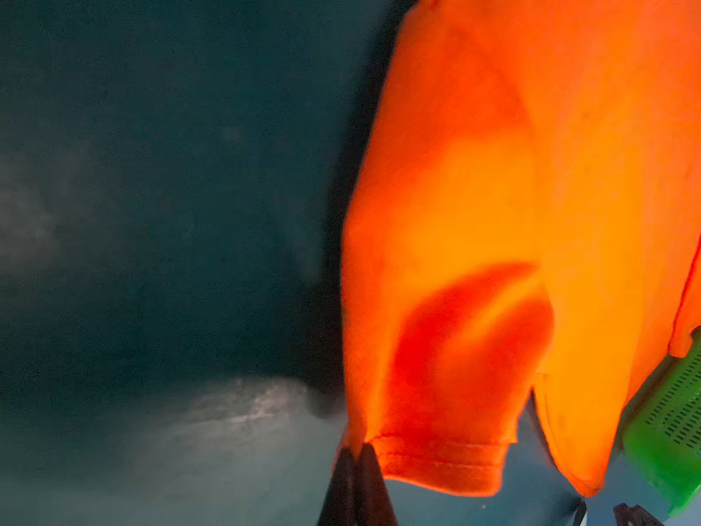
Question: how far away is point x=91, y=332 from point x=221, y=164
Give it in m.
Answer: ~0.048 metres.

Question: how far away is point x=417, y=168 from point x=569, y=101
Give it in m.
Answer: ~0.069 metres.

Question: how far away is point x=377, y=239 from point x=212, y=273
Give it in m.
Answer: ~0.047 metres.

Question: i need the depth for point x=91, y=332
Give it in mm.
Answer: ~70 millimetres.

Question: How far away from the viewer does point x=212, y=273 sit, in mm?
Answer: ~79 millimetres.

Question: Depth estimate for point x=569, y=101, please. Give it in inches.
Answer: ~4.2 inches.

